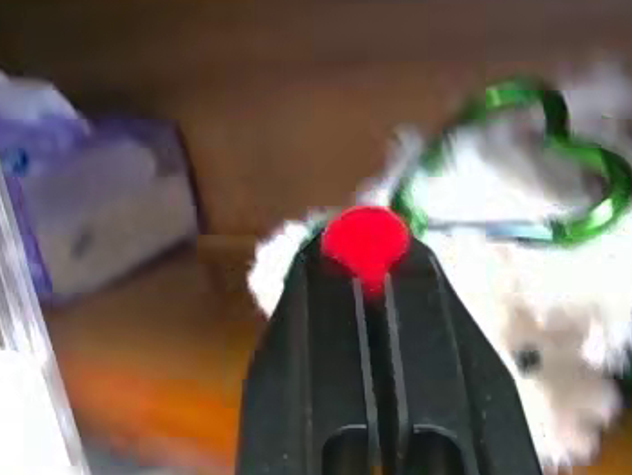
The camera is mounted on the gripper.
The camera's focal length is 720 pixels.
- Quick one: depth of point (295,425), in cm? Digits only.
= 7.1
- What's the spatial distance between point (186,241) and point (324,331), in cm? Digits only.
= 46.1
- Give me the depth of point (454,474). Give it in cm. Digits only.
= 6.9
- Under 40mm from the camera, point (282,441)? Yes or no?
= No
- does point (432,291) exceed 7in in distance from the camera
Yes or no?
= No
